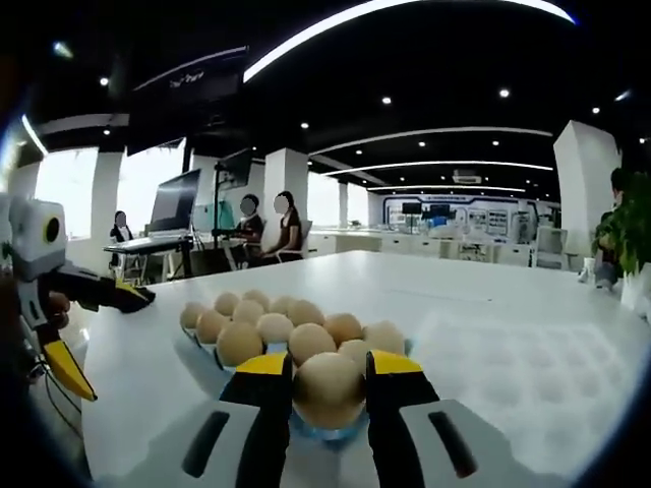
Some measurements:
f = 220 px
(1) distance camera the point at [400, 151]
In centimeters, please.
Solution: Approximately 471.4 cm.
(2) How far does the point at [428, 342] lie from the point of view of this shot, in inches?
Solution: Approximately 7.5 in.
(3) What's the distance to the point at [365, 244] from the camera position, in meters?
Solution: Approximately 3.254 m.
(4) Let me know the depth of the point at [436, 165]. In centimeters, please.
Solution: Approximately 516.0 cm.
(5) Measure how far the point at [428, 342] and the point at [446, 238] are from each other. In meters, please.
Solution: Approximately 2.860 m.
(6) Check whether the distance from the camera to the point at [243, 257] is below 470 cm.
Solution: Yep.
